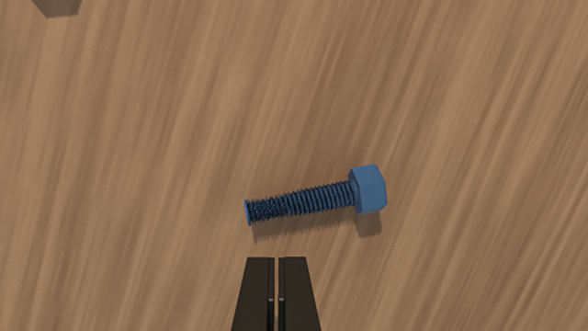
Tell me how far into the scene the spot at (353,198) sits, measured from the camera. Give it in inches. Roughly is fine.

5 inches

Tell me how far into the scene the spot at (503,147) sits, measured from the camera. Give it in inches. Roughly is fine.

6 inches

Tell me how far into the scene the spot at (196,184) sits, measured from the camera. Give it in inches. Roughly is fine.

5 inches

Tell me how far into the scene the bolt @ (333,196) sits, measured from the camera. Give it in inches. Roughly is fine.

5 inches

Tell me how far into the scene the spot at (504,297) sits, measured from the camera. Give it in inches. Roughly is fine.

6 inches

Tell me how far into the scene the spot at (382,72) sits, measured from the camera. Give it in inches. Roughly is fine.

5 inches

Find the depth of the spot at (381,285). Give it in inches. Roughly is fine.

6 inches

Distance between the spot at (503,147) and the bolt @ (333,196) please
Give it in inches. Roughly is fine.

3 inches

